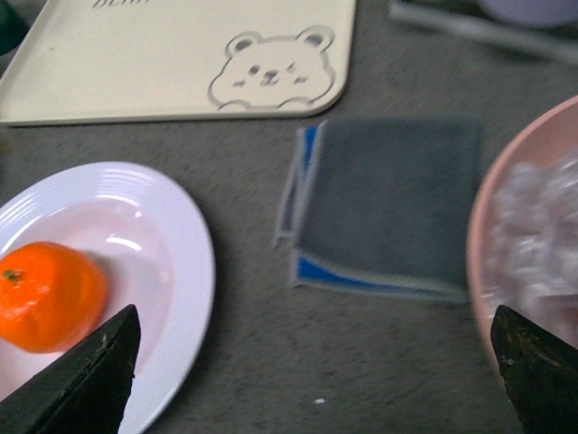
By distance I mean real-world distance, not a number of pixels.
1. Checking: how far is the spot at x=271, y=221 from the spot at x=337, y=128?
Approximately 8.7 centimeters.
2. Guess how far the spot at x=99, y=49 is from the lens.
Approximately 46.6 centimeters.
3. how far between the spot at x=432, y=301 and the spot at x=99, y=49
Approximately 43.1 centimeters.
